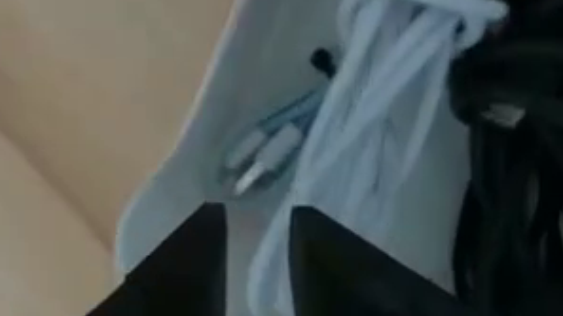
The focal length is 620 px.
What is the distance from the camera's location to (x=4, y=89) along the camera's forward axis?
23.6cm

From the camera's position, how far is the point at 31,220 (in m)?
0.247

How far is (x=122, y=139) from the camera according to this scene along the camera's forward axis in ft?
0.764

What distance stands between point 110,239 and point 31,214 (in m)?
0.037

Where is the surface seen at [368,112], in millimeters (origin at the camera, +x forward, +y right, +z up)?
(144, 19, 11)

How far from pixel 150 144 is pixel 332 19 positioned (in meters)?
0.082

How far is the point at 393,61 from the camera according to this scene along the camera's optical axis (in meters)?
0.142

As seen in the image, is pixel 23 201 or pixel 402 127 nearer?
pixel 402 127

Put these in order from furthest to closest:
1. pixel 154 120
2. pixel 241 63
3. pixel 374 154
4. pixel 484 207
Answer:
pixel 154 120 > pixel 241 63 > pixel 484 207 > pixel 374 154

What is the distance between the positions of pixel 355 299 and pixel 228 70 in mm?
137

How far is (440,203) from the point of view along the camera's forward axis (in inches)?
8.35

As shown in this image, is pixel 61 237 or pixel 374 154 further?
pixel 61 237

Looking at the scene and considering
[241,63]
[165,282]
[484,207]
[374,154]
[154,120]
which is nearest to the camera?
[165,282]

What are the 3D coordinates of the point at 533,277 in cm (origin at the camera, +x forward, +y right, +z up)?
(17.4, 6.7, -3.2)

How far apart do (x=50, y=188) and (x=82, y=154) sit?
22 millimetres

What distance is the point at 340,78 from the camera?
147 millimetres

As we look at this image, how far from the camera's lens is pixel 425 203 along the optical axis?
0.695ft

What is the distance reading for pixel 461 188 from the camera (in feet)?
0.694

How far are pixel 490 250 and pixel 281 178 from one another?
69mm

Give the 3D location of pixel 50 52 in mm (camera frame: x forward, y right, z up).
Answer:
(230, -91, 41)

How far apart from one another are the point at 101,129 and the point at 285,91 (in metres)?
0.076

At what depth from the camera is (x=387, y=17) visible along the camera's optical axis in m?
0.142

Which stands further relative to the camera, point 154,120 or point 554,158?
point 154,120
